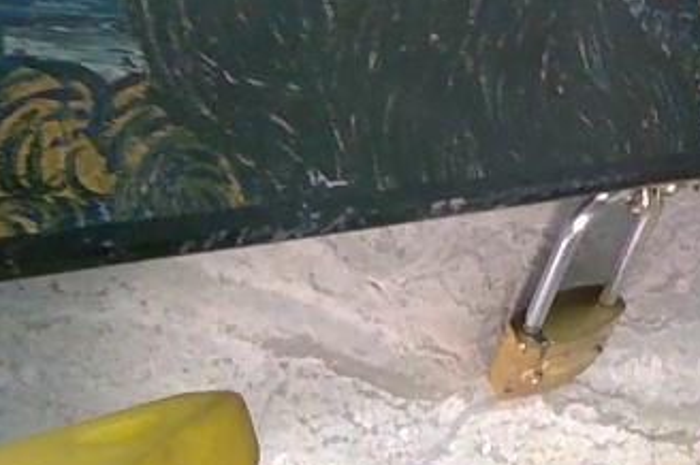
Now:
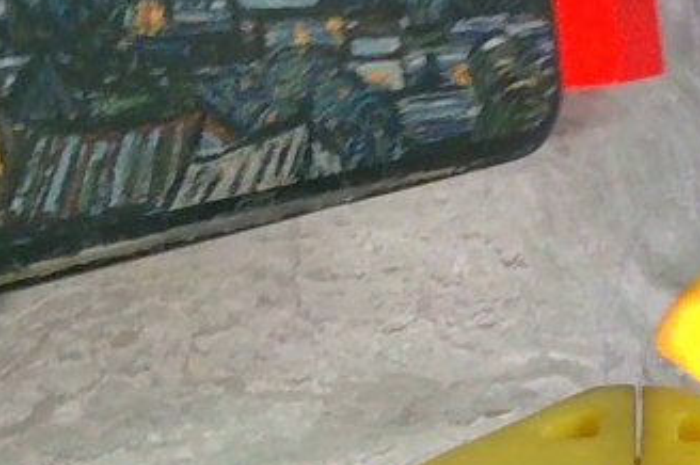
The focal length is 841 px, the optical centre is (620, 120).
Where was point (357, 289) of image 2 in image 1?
out of view
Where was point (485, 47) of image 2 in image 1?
out of view
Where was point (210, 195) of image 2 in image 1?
out of view
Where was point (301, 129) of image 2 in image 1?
out of view
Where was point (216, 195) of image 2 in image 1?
out of view
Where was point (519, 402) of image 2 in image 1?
out of view
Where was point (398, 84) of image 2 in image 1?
out of view
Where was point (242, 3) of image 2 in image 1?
out of view
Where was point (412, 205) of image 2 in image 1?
out of view
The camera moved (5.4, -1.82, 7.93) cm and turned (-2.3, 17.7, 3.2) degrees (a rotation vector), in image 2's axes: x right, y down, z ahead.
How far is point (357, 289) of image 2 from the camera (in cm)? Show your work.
Match in image 1: out of view, so can't triangulate
Estimated depth ~ 22.2 cm
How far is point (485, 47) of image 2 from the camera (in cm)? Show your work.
Match in image 1: out of view, so can't triangulate
Estimated depth ~ 14.3 cm
